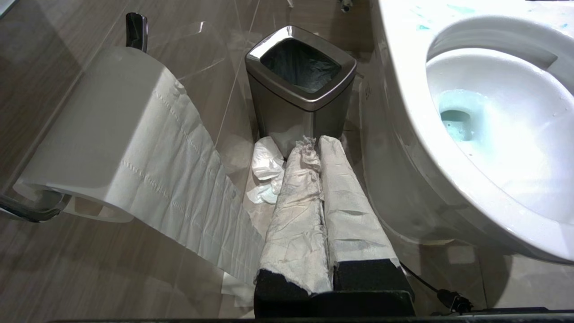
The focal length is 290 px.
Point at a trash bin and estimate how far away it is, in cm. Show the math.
Location: (299, 68)
Opposite edges: (252, 98), (354, 76)
Size in pixels = √((354 - 252)² + (98 - 76)²) = 104 px
True size ≈ 25.8 cm
Distance = focal length · true size / size in pixels = 290 · 25.8 / 104 = 71.9 cm
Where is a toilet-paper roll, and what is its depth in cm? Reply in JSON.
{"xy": [126, 155], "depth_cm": 17.8}
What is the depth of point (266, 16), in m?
0.86
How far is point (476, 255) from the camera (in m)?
0.71
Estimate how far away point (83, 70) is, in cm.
25.1
